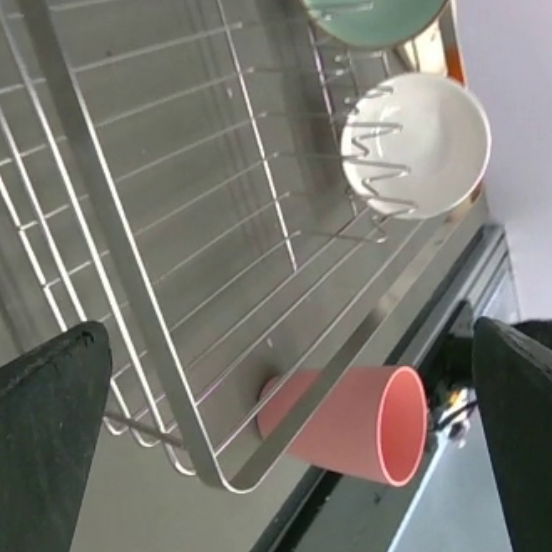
When the gripper slides sideways to push the pink cup, which side of the gripper trails, left or right, from the camera's view?

Left

If the pink cup slid a bit rightward in the camera's view, would the room between it and the gripper become larger or smaller?

Larger

Laying a cloth over one half of the frame, right or left, which half leaves the part of the rack at pixel x=154, y=99 uncovered?

Right

